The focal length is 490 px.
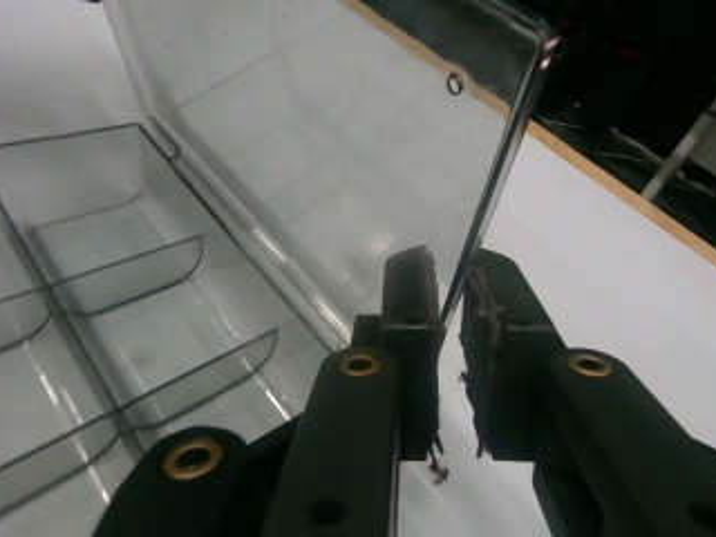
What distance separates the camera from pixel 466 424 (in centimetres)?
20.7

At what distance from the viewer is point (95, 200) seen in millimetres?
249

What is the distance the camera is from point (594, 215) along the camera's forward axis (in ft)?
1.151

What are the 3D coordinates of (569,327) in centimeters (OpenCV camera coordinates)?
(11.9, 3.3, 26.3)

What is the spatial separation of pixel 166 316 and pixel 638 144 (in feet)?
6.307

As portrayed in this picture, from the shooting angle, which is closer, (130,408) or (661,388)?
(130,408)

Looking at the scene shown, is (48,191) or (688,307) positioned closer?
(48,191)

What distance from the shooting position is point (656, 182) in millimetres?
1511

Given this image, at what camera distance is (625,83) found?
159.8cm

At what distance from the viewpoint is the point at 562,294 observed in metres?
0.282

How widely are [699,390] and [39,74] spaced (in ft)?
1.414

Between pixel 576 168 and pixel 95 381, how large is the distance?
0.377m

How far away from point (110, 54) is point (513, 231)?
30.3cm

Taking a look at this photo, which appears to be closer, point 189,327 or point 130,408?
point 130,408

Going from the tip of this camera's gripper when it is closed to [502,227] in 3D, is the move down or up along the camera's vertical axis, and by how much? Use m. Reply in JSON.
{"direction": "up", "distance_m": 0.034}

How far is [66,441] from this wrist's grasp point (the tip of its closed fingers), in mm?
135

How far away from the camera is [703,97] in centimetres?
145.8

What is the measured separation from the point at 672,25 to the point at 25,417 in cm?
186.4

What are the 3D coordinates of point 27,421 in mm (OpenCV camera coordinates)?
(-111, 52, 173)

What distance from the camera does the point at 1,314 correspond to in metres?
0.182

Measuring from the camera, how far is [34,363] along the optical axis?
187mm

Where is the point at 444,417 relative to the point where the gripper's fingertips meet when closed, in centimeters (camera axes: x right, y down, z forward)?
(1.9, 5.8, 9.6)

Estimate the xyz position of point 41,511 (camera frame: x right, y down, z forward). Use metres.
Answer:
(-0.096, 0.074, 0.156)

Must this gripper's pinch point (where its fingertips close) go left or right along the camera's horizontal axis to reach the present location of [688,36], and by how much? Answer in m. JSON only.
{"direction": "right", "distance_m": 1.011}

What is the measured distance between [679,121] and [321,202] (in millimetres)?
1851

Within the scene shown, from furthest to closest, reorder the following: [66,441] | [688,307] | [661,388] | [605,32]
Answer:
[605,32] > [688,307] > [661,388] > [66,441]

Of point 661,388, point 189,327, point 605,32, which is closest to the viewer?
point 189,327
